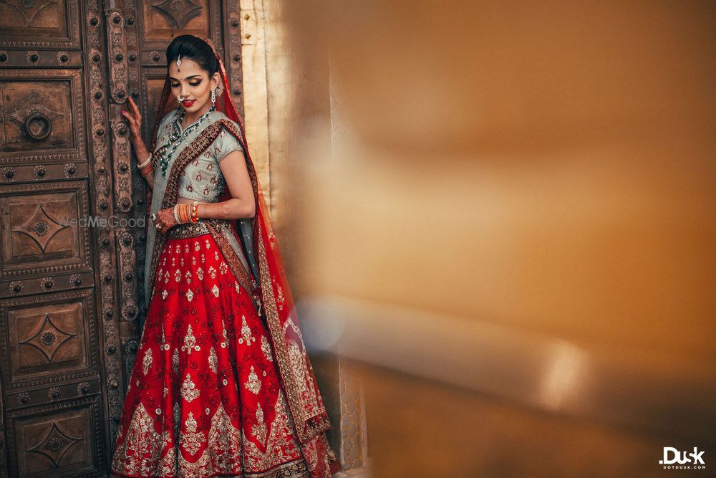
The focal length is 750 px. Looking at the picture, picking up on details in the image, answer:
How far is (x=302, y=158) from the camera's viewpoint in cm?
276

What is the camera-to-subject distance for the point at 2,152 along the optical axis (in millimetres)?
2430

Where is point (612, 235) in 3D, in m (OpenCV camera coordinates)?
(0.70, -0.01, 2.04)

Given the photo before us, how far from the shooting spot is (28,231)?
8.14 ft

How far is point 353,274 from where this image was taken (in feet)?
8.88

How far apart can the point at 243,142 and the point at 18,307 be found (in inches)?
36.6

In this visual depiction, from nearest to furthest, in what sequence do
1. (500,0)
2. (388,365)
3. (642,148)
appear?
(642,148) → (500,0) → (388,365)

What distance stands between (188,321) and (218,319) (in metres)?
0.10

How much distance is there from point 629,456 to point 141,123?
190 cm

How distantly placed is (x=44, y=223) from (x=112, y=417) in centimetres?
72

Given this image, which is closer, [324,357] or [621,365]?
[621,365]

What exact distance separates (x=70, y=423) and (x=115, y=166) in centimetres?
90

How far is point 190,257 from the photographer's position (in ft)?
8.09

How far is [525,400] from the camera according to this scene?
91.9 inches

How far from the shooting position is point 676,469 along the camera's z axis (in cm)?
195

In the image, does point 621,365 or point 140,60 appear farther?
point 140,60

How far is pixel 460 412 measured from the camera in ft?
8.34

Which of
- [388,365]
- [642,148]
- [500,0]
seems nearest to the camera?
[642,148]

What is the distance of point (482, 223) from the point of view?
244 centimetres

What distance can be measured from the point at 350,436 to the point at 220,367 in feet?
1.99

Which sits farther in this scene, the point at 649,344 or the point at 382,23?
the point at 382,23

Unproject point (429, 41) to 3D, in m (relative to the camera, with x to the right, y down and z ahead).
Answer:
(0.24, -0.66, 2.51)

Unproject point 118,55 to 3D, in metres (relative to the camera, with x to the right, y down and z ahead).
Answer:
(-0.82, -0.63, 2.57)
